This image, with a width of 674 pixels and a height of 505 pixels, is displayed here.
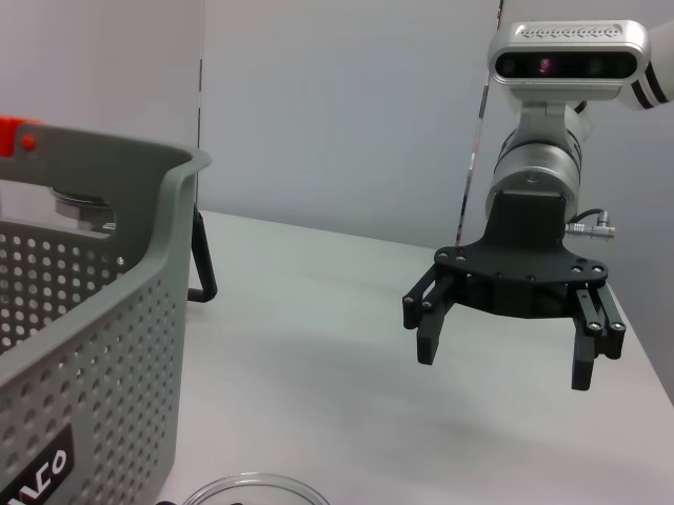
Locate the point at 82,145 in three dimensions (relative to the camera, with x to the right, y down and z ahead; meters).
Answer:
(-0.144, -0.065, 0.375)

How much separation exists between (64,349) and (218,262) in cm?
51.6

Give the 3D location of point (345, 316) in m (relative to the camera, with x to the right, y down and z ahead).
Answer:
(0.016, 0.059, 0.630)

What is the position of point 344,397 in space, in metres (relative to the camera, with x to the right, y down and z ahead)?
(0.011, 0.107, 0.488)

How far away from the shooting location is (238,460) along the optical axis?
406mm

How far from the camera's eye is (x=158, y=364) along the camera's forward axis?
1.061ft

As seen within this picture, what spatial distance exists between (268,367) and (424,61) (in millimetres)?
507

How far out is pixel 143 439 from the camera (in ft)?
1.041

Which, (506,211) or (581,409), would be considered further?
(581,409)

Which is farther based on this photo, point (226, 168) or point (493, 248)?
point (226, 168)

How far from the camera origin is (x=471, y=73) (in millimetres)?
842

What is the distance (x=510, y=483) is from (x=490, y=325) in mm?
249

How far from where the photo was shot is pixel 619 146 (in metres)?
0.827

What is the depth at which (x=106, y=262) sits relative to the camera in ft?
1.294

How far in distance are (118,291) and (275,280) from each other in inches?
17.67

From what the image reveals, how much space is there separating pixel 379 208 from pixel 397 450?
52.4 cm

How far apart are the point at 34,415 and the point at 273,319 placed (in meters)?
0.395

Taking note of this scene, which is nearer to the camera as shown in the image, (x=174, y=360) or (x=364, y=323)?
(x=174, y=360)

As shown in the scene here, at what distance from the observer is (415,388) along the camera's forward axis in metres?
0.513

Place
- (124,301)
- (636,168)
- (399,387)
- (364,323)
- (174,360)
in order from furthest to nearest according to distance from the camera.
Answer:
(636,168)
(364,323)
(399,387)
(174,360)
(124,301)

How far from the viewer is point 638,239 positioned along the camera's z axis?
861mm

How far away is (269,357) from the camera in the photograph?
1.753 ft

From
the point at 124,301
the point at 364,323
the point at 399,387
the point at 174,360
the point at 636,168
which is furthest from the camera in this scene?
the point at 636,168
